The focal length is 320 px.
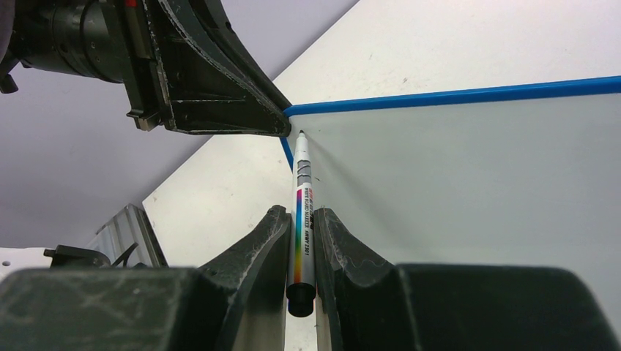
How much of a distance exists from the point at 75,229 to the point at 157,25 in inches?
24.22

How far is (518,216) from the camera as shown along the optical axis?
0.180 m

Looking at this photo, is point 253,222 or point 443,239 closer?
point 443,239

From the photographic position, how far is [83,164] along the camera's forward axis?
0.588m

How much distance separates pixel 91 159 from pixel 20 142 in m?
0.103

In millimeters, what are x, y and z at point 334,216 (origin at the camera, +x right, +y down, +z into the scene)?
(10, 16, 126)

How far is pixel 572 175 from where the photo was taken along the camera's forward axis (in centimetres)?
14.9

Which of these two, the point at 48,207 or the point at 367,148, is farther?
the point at 48,207

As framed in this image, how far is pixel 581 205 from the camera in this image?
156 millimetres

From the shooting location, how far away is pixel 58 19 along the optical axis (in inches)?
8.17

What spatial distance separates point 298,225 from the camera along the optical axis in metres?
0.131

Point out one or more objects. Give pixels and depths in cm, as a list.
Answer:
- white marker (302, 183): 16.1 cm

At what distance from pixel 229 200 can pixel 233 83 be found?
350 millimetres

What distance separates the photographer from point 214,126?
0.225m

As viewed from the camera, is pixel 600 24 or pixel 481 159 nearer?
pixel 481 159

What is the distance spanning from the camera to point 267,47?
701 mm

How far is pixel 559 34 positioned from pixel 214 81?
0.480 meters

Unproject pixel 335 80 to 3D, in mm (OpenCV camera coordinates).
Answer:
(51, -179, 605)
